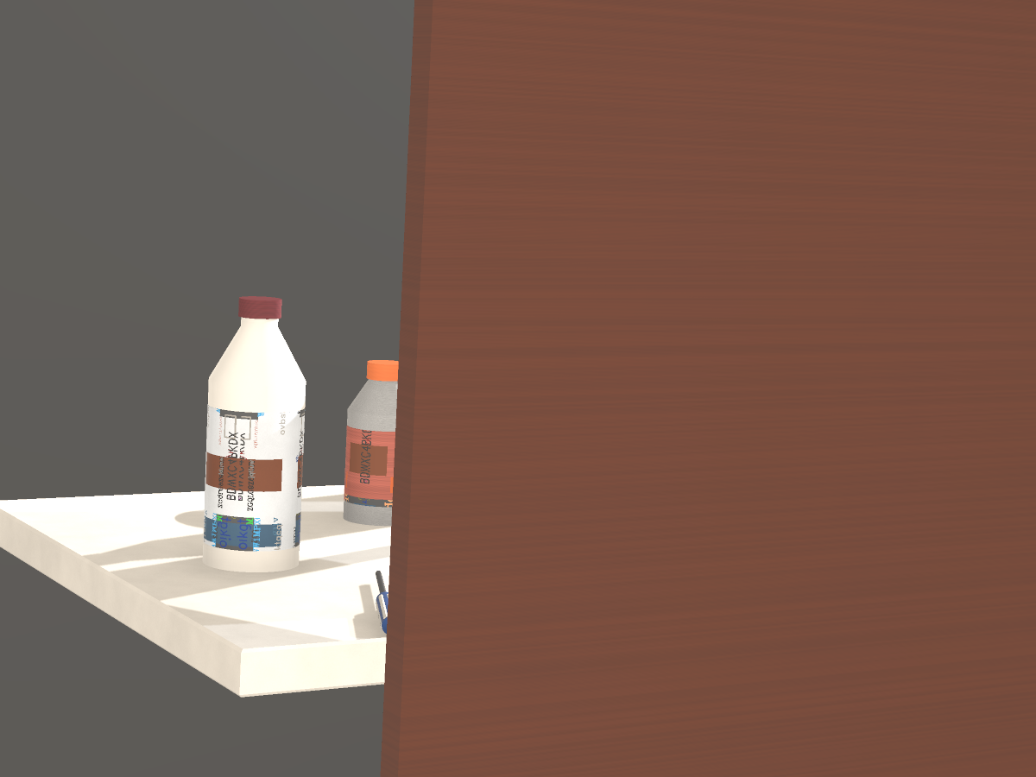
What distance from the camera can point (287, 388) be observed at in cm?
164.7

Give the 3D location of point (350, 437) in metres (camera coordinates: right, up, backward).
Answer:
(-0.132, -0.038, -1.855)

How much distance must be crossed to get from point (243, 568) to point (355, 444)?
0.222 metres

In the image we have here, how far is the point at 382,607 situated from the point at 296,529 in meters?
0.179

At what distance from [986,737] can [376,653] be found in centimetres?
37.7

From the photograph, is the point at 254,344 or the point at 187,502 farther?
the point at 187,502

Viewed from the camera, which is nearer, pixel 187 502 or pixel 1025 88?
pixel 1025 88

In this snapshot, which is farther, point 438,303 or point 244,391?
point 244,391

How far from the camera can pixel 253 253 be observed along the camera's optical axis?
7.479 feet

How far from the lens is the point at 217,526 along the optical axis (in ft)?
5.437

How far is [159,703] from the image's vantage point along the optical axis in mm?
2294

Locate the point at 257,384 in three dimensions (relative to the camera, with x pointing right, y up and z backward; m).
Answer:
(-0.180, 0.003, -1.637)

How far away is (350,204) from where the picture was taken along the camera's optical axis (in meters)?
2.324

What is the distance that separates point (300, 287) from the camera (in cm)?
230.9

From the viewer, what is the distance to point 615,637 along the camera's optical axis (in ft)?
4.222

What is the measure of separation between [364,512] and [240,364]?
0.246 metres

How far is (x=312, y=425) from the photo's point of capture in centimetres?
233.6
